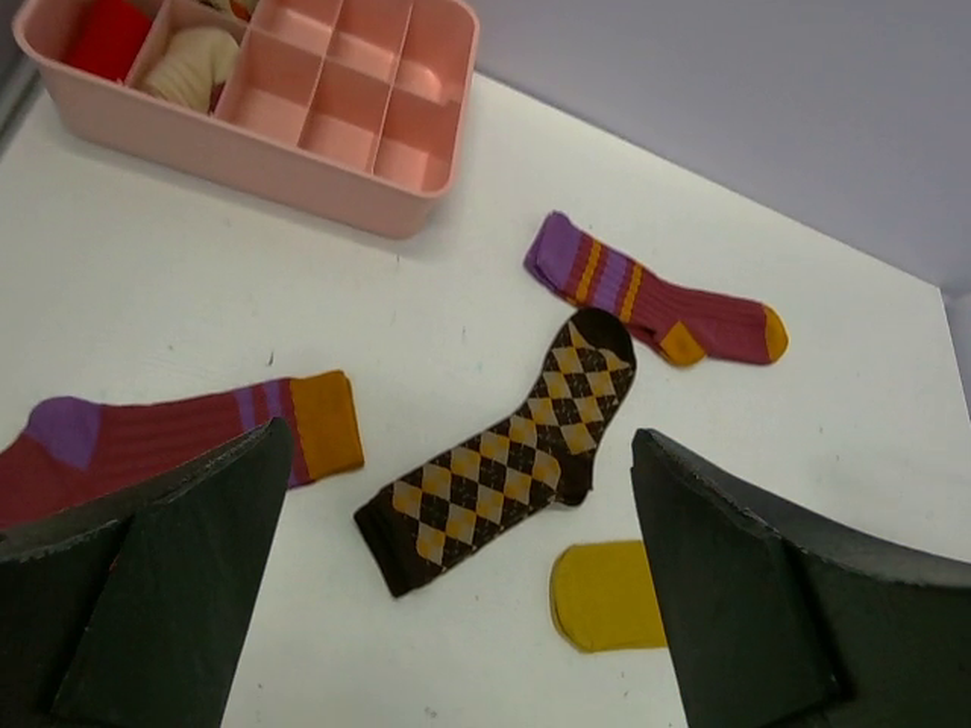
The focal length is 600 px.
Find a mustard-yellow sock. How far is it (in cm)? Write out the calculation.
Pixel: (604, 610)
Opposite edges: (602, 544), (610, 649)
Apparent size = √((610 - 602)² + (649 - 544)²) = 105 px
Physical size ≈ 8.3 cm
Distance from the camera = focal length · physical size / apparent size = 600 · 8.3 / 105 = 47.4 cm
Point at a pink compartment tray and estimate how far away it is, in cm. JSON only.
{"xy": [336, 122], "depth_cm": 54.3}
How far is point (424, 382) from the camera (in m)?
0.500
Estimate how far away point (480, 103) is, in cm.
63.3
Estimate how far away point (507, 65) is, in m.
0.640
